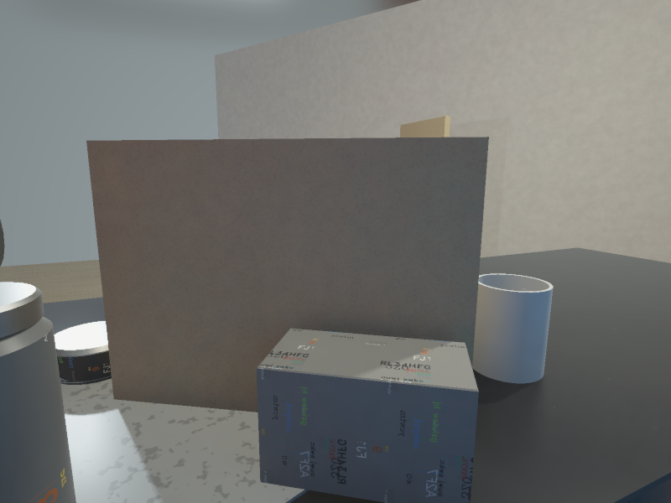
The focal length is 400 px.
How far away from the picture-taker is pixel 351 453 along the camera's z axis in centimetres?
23.9

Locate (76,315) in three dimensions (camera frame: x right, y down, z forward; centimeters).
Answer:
(-36.7, 9.1, 56.8)

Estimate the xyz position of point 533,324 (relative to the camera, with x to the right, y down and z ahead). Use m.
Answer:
(0.185, 0.068, 0.376)

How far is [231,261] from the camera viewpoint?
312 mm

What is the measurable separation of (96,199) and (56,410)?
17.6 centimetres

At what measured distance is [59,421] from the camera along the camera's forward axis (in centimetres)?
20.6

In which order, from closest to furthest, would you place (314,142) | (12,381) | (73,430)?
1. (12,381)
2. (314,142)
3. (73,430)

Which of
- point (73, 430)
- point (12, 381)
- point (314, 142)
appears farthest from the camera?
point (73, 430)

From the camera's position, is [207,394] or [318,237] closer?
[318,237]

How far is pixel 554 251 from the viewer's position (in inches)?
42.75

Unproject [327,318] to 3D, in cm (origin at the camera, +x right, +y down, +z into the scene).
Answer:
(-0.6, 5.2, 30.9)

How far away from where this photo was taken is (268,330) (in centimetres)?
31.8

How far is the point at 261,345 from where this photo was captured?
0.322 metres

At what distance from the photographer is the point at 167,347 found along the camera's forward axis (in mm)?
334

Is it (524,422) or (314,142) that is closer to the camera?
(314,142)

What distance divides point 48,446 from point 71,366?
201mm

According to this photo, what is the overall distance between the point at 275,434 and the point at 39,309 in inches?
5.77

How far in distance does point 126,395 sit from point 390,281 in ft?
0.825

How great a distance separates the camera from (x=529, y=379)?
1.268 feet

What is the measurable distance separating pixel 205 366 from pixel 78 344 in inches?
5.70

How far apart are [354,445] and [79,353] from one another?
0.280 meters

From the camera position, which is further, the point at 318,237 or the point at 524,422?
the point at 524,422

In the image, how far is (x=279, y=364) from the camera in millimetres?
246
